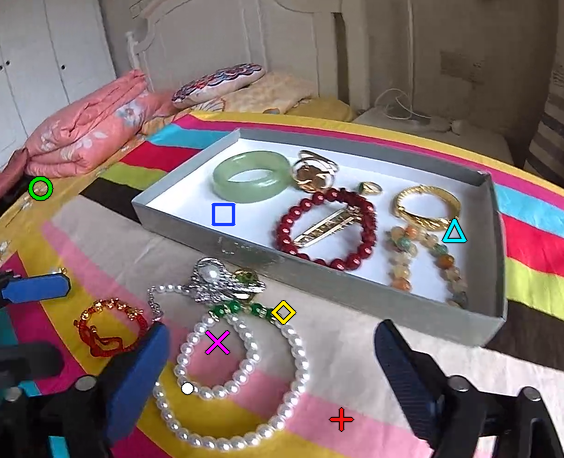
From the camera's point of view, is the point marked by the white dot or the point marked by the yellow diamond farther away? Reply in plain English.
Comparing the point marked by the white dot and the point marked by the yellow diamond, the more distant object is the point marked by the yellow diamond.
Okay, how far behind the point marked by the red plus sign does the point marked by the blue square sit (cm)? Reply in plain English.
From the camera, the point marked by the blue square is more distant than the point marked by the red plus sign by 13 centimeters.
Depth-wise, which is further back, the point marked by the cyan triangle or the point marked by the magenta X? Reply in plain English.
Between the point marked by the cyan triangle and the point marked by the magenta X, the one lying at greater depth is the point marked by the cyan triangle.
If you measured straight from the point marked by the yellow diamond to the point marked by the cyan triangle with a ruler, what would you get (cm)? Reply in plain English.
A string stretched from the point marked by the yellow diamond to the point marked by the cyan triangle would measure 15 centimeters.
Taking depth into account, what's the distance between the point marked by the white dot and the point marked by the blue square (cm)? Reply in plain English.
The distance from the point marked by the white dot to the point marked by the blue square is 16 centimeters.
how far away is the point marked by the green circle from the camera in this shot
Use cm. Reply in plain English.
The distance from the camera to the point marked by the green circle comes out to 89 centimeters.
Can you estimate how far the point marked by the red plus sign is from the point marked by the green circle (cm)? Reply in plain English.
The point marked by the green circle and the point marked by the red plus sign sit about 135 centimeters from each other.
